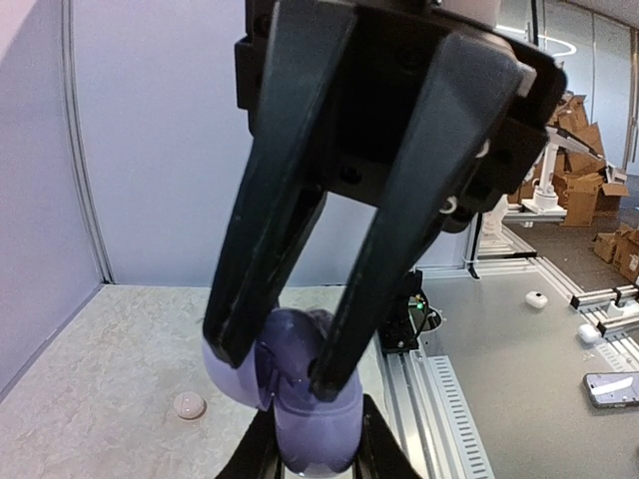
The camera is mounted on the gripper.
What's the distance from my viewpoint to point <276, 405> (cm)? Leave out the unit. -> 6.7
how far is point <121, 106> from point <607, 330> in real life
Give it in cm. Leave out the unit. -> 122.8
How far is point <220, 398> from me, looking through this camera (cm)? Leave out the unit. -> 48.7
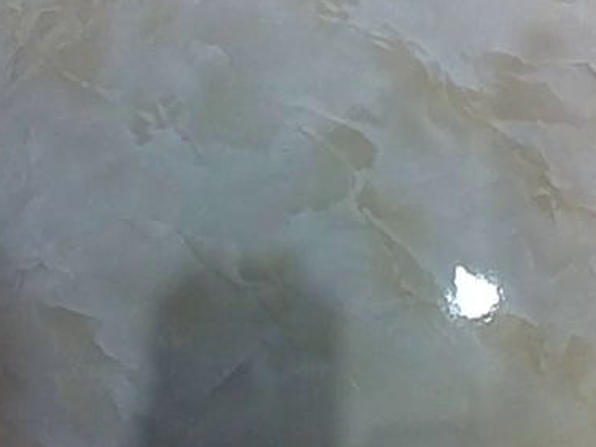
What's the distance from my viewpoint to point <471, 0> (cm)? Leave out the unit. -> 11.2
how far is point <593, 48> from point <100, 250> in real life
Give it in cm. Leave out the unit. -> 11.9
How far is point <593, 48> from me, looking through this camera (cm)? Leave out the unit. -> 10.7
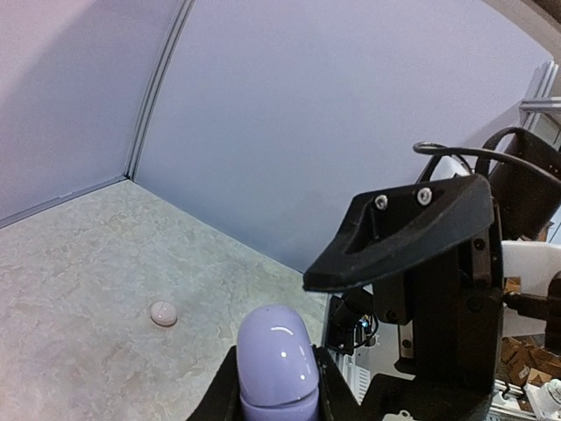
What's the distance from my viewpoint to point <314, 48> (cm)? Leave out the unit. -> 70.4
how far is point <253, 156> from point <120, 50> in real life
Give it in cm. Leave out the unit. -> 46.8
How far is point <413, 216> from me, looking through this camera (cm)? Leave out the unit. -> 11.8
